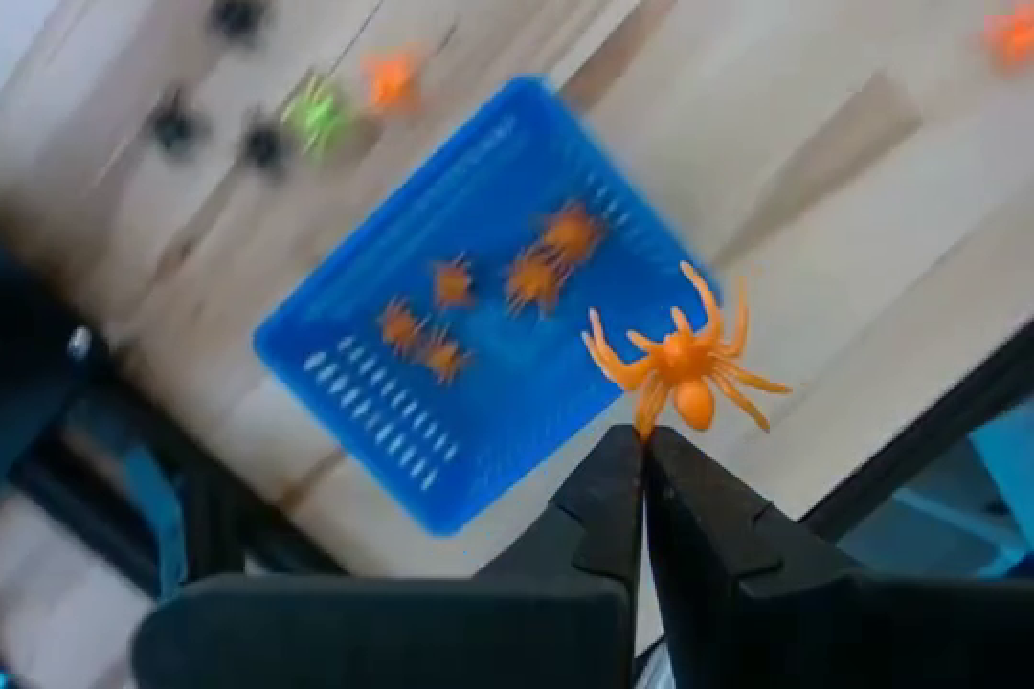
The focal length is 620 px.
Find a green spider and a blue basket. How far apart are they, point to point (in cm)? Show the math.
Green spider: at (314, 115), depth ≈ 27.8 cm
Blue basket: at (452, 439), depth ≈ 29.6 cm
Offset across the image ≈ 16.0 cm
Depth offset = 29.6 - 27.8 = 1.8 cm
Distance = √(offset across the image² + depth offset²) = √(16.0² + 1.8²) = 16.1 cm
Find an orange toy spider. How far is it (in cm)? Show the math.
Location: (401, 326)
Edge pixels: (383, 311), (418, 341)
Span in the image = √((418 - 383)² + (341 - 311)²) = 46 px
True span ≈ 2.1 cm
Depth = focal length × true span / span in the image = 620 × 2.1 / 46 = 28.3 cm
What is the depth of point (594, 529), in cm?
6.8
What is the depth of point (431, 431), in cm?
29.1
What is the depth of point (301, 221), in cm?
28.9
